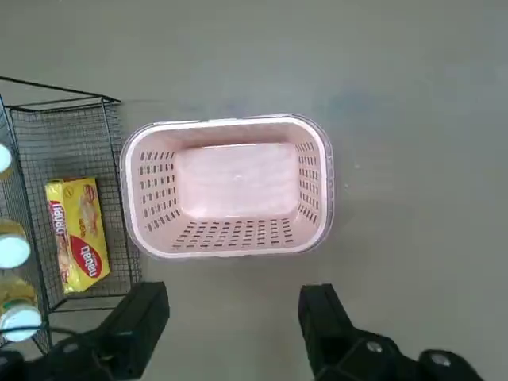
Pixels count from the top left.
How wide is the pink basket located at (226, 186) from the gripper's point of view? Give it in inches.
It's about 8 inches across.

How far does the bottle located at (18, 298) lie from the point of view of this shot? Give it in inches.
I'd estimate 16 inches.

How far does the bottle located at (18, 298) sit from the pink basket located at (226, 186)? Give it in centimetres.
They're about 36 centimetres apart.

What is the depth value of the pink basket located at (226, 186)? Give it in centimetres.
It's roughly 60 centimetres from the lens.

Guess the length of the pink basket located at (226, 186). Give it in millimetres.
My estimate is 297 millimetres.

